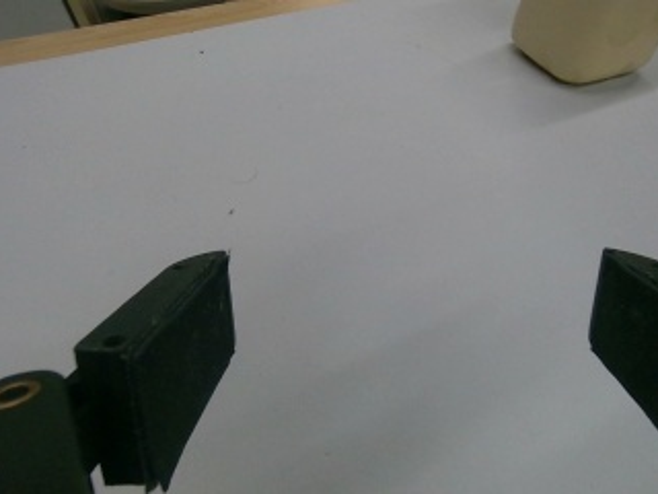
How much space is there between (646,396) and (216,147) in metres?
0.245

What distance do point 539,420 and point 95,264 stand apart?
0.202m

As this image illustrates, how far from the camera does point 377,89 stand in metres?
0.303

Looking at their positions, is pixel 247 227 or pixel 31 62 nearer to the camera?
pixel 247 227

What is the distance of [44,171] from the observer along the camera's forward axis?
0.261 m

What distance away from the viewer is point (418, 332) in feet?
0.604

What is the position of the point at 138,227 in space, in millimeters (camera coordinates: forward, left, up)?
(230, 94, 10)

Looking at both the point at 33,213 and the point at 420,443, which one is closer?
the point at 420,443

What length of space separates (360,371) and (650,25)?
289 millimetres

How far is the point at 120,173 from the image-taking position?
0.258 metres

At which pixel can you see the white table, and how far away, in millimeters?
(373, 175), 248 millimeters

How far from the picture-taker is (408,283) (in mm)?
201

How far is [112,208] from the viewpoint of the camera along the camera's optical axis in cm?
24.0

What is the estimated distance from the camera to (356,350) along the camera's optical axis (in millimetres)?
180

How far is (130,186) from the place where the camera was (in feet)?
0.822

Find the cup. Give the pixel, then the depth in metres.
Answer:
[593,36], 0.263 metres

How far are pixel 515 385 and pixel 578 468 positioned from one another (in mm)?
34

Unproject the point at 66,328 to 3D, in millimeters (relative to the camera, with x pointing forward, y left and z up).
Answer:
(195, 109, -34)

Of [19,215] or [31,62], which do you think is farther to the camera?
[31,62]
